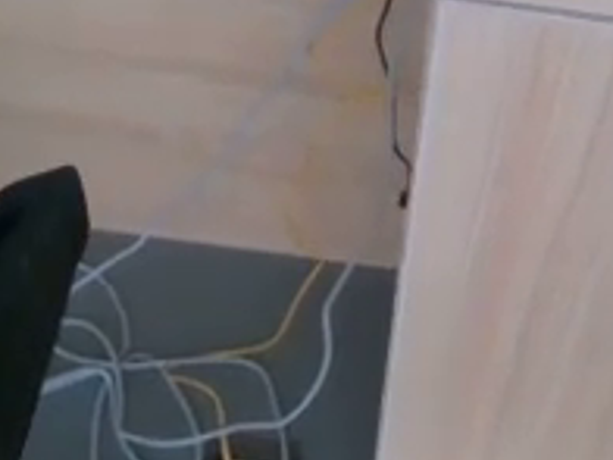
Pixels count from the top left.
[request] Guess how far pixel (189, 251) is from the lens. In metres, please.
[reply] Roughly 1.347 m from the viewpoint.
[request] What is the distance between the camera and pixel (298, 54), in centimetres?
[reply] Looks like 111.2 cm.
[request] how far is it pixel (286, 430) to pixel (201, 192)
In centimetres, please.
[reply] The distance is about 31.5 cm.
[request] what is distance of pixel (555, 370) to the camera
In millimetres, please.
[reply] The depth is 728 mm.
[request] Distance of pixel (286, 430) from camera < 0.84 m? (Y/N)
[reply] N
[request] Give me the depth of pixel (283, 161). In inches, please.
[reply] 48.5 in or so.
